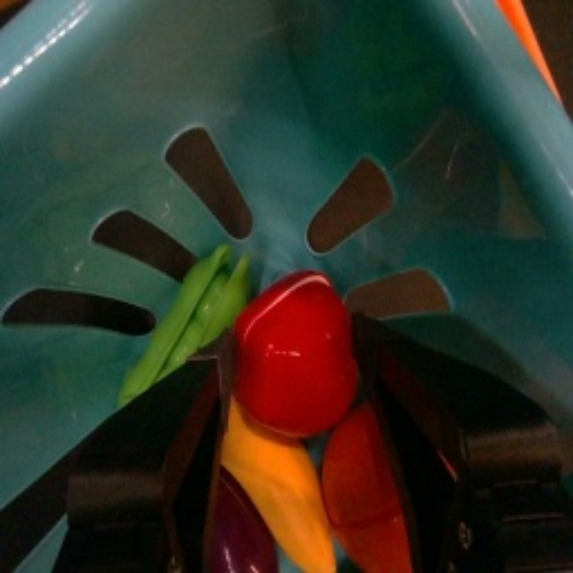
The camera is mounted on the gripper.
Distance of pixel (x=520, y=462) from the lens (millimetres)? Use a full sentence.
From the lens, pixel (x=520, y=462) is about 71mm away.
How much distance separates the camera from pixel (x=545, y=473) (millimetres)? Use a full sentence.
Along the camera's viewing axis, pixel (x=545, y=473) is 71mm out.
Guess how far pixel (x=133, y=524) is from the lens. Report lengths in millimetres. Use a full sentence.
The camera sees pixel (x=133, y=524) at a depth of 69mm.
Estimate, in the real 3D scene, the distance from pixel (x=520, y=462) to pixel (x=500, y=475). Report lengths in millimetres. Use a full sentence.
The straight-line distance between pixel (x=520, y=462) and pixel (x=500, y=475) is 5mm.
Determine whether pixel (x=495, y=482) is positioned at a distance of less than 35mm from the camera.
no
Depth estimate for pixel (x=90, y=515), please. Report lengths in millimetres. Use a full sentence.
Relative to the camera, pixel (x=90, y=515) sits at a depth of 68mm.
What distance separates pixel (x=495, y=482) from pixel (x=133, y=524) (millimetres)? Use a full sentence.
The estimated distance from pixel (x=133, y=524) to pixel (x=495, y=482) is 73mm.
